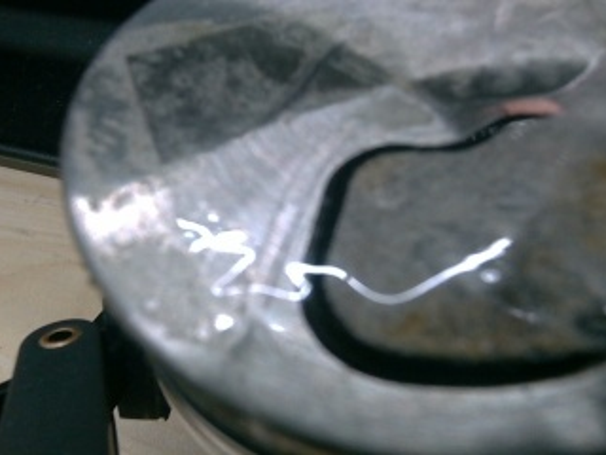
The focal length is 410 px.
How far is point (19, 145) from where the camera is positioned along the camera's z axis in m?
0.163

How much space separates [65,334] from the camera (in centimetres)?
6.9

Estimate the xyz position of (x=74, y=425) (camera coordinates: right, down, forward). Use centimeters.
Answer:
(-2.9, 2.5, 5.1)

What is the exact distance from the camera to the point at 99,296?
13.7 cm

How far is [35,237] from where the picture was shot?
14.9cm

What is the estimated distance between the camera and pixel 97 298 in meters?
0.137

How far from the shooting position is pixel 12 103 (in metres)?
0.175

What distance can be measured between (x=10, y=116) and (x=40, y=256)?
70 mm

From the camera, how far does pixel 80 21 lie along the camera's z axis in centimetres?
20.4

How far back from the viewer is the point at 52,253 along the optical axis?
14.6cm

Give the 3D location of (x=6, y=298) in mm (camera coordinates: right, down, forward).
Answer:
(-101, 24, 136)

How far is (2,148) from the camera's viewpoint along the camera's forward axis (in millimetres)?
163

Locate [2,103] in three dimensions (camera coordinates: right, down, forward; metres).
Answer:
(-0.132, -0.054, 0.175)
